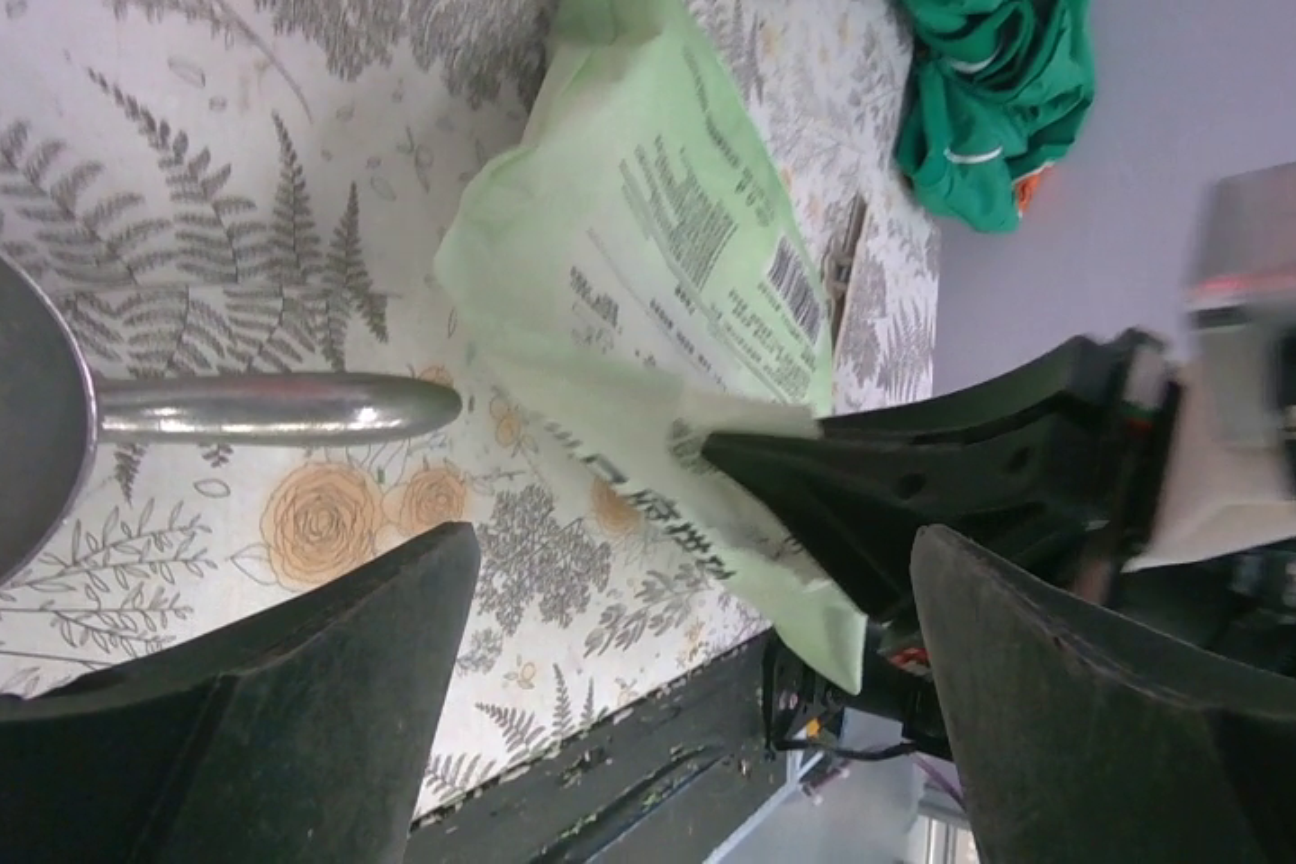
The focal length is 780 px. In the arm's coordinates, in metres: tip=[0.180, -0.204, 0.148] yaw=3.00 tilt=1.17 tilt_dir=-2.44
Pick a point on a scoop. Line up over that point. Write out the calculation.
Scoop: at (236, 409)
Spot straight below the gripper: (284, 472)
Error right in the picture ≈ -0.032 m
Error up in the picture ≈ 0.023 m
Picture right, in the arm's axes = (cos(yaw), sin(yaw)) = (cos(3.00), sin(3.00)) = (-0.990, 0.141)
Picture up, in the arm's axes = (-sin(yaw), cos(yaw)) = (-0.141, -0.990)
Move = error right × picture right + error up × picture up = -0.032 × (-0.990, 0.141) + 0.023 × (-0.141, -0.990) = (0.028, -0.027) m
Goal = tip + move = (0.180, -0.204) + (0.028, -0.027) = (0.208, -0.231) m
Length of the move = √(0.028² + (-0.027)²) = 0.039 m
Lined up before the move (within 0.02 m)? 0.039 ≥ 0.02, so no
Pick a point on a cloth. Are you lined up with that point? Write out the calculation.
Cloth: at (281, 180)
Spot straight below the gripper: (284, 472)
Error right in the picture ≈ 0.003 m
Error up in the picture ≈ 0.084 m
Picture right, in the arm's axes = (cos(yaw), sin(yaw)) = (cos(3.00), sin(3.00)) = (-0.990, 0.141)
Picture up, in the arm's axes = (-sin(yaw), cos(yaw)) = (-0.141, -0.990)
Move = error right × picture right + error up × picture up = 0.003 × (-0.990, 0.141) + 0.084 × (-0.141, -0.990) = (-0.015, -0.083) m
Goal = tip + move = (0.180, -0.204) + (-0.015, -0.083) = (0.165, -0.287) m
Length of the move = √((-0.015)² + (-0.083)²) = 0.084 m
Lined up (within 0.02 m)? 0.084 ≥ 0.02, so no
